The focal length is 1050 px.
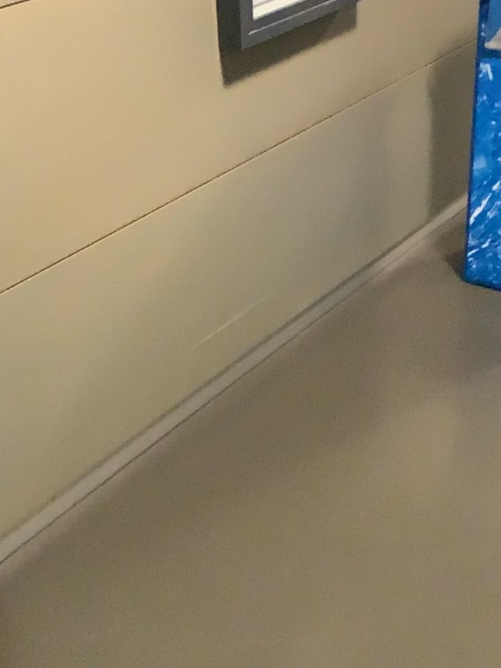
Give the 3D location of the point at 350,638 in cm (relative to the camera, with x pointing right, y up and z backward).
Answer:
(17, -54, -194)

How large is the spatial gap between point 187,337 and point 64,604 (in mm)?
685

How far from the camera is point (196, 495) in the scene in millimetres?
2301

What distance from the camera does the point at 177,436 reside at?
248cm

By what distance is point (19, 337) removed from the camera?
6.52 feet

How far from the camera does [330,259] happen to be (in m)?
2.88

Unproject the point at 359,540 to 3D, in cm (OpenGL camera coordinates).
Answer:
(22, -41, -217)

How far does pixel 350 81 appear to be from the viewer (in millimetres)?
2706

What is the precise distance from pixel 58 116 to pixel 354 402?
3.53ft

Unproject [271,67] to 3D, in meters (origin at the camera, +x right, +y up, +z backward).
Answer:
(0.05, 0.62, -2.40)

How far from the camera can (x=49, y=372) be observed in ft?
6.86

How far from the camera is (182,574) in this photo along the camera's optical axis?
2.09m

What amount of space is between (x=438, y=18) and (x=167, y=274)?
126 centimetres

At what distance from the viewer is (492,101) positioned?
279cm

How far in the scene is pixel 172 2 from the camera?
208 cm
